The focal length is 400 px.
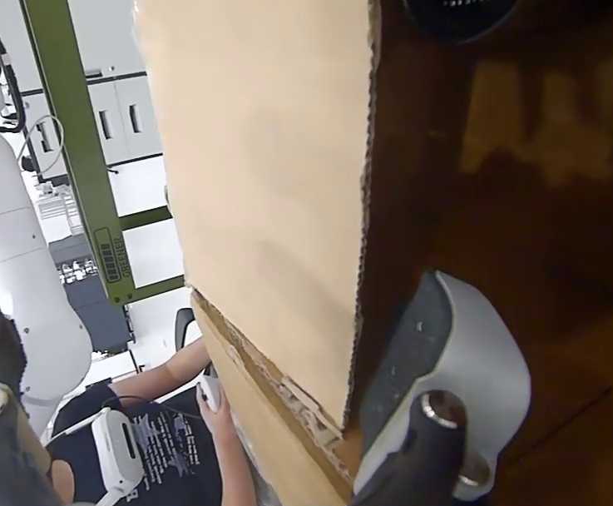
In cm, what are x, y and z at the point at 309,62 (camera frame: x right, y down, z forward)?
(0.0, -3.7, 8.0)

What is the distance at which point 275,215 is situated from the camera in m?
0.113

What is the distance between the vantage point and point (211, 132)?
0.128 meters

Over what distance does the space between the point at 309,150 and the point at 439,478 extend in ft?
0.221

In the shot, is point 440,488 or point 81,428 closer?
point 440,488

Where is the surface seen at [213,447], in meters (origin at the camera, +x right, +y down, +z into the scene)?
(-0.195, 0.411, 0.791)

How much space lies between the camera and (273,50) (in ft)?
0.286

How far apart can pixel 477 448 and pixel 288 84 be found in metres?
0.085

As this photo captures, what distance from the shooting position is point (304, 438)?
0.452 feet

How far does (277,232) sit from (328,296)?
0.079 ft

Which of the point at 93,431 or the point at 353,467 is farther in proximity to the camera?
the point at 93,431

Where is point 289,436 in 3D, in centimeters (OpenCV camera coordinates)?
(-0.6, 6.7, 14.3)

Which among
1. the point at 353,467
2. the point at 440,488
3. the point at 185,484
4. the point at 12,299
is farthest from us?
the point at 185,484

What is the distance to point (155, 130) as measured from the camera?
1693mm

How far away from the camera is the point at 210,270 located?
0.593 feet

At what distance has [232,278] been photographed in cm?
16.2

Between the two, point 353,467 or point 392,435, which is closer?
point 392,435

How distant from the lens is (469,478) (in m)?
0.079

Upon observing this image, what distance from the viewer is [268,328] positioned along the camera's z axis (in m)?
0.152

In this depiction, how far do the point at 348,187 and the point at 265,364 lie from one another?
101mm

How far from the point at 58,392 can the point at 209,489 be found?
49.2cm

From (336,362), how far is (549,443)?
76 millimetres

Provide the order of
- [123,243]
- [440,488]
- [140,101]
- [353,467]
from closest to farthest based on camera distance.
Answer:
[440,488] → [353,467] → [123,243] → [140,101]
